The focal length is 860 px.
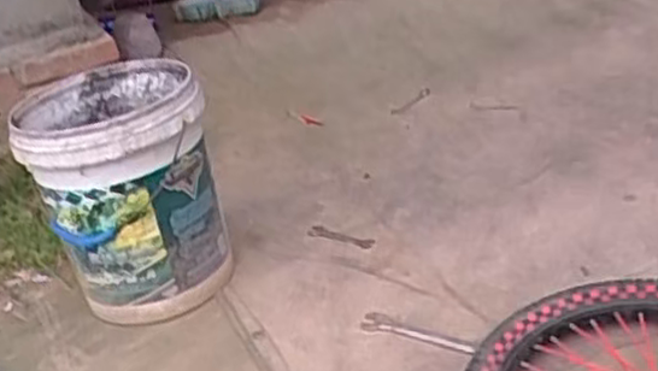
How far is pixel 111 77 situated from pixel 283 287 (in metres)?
0.48

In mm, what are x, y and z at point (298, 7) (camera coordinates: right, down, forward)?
(-91, -529, 2543)

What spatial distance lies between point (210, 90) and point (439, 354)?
1.47m

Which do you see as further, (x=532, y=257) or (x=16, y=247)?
(x=16, y=247)

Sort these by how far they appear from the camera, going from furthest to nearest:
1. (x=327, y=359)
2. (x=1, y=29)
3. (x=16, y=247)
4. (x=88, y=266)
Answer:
(x=1, y=29), (x=16, y=247), (x=88, y=266), (x=327, y=359)

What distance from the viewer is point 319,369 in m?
1.27

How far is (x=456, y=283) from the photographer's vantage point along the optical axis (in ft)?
4.59

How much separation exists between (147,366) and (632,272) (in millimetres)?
770

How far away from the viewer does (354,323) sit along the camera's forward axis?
4.430ft

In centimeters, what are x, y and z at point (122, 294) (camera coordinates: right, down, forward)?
(-34.5, 18.2, 143.7)

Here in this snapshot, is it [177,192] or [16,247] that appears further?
[16,247]

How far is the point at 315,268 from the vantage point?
1522 millimetres

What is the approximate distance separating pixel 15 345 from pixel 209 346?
34.0 centimetres

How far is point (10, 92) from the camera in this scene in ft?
6.63

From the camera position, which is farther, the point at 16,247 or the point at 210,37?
the point at 210,37

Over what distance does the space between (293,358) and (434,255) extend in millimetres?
316

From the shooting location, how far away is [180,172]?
1.37 m

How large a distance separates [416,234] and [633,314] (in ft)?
1.55

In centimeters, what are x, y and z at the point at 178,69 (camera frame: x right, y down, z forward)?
(-26.3, -20.4, 150.5)

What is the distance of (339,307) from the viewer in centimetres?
138.6

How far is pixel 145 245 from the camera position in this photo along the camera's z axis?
4.607ft

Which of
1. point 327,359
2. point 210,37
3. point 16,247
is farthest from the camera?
point 210,37

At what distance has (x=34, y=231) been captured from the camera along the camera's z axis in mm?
1762
